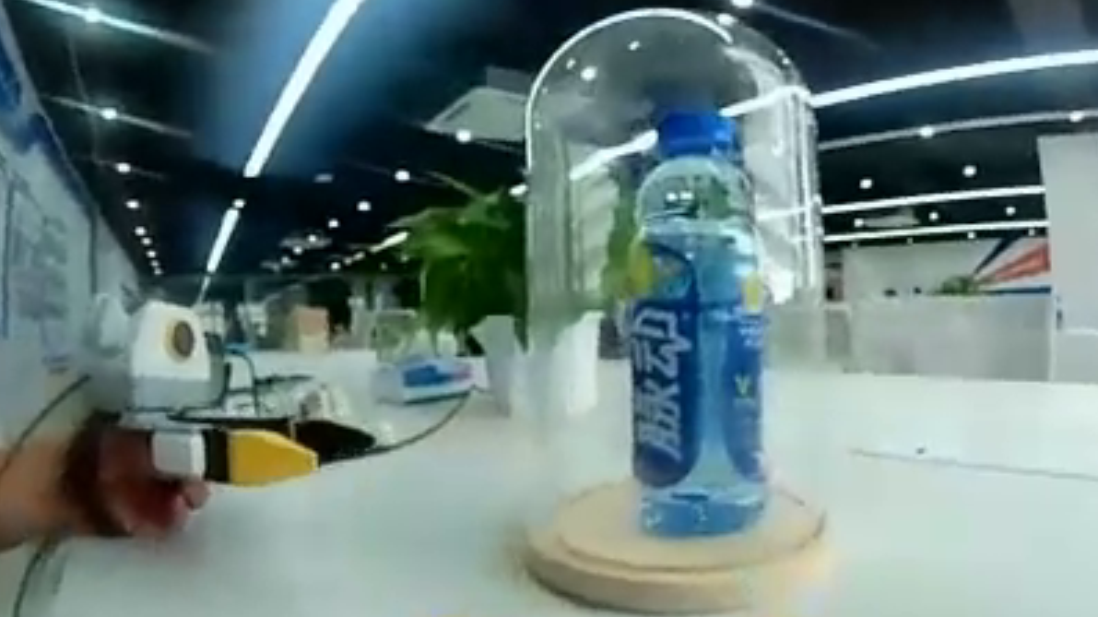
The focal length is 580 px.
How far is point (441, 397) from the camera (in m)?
0.899
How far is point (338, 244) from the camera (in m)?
4.949
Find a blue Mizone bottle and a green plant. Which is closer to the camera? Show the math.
Blue Mizone bottle: at (692, 266), depth ≈ 25.8 cm
Green plant: at (466, 247), depth ≈ 63.0 cm
Comparison: 25.8 < 63.0
Answer: blue Mizone bottle
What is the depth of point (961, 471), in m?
0.385
